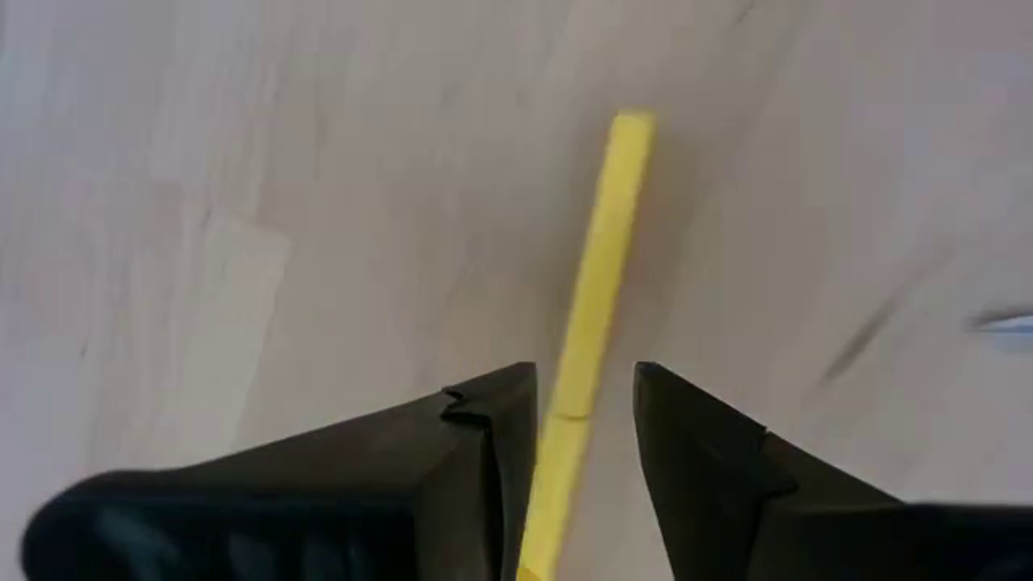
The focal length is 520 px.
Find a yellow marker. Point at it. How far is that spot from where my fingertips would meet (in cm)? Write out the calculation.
Where the fingertips would meet: pixel (570, 387), depth ≈ 11.0 cm
Yellow marker: pixel (599, 242), depth ≈ 12.7 cm
Forward = object depth - fingertip depth = 12.7 - 11.0 = 1.7 cm
Right of the fingertips ≈ 0.9 cm
Down from the fingertips ≈ -3.2 cm
Total distance = sqrt(forward^2 + right^2 + down^2) = sqrt(1.7^2 + 0.9^2 + (-3.2)^2) = 3.7 cm
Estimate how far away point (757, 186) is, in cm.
12.3
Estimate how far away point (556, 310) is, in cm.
13.4
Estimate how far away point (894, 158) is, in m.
0.118
